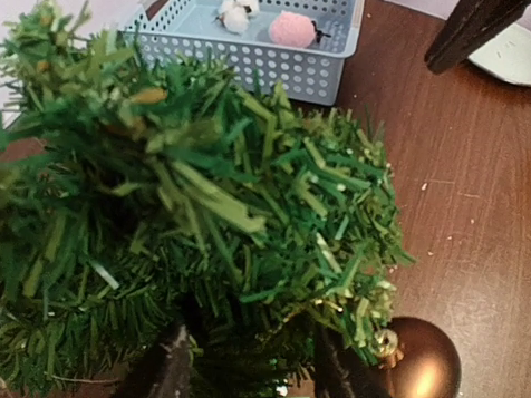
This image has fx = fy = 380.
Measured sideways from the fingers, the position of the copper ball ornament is 0.057 metres to the right.
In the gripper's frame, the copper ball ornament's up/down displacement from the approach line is 0.025 metres down.
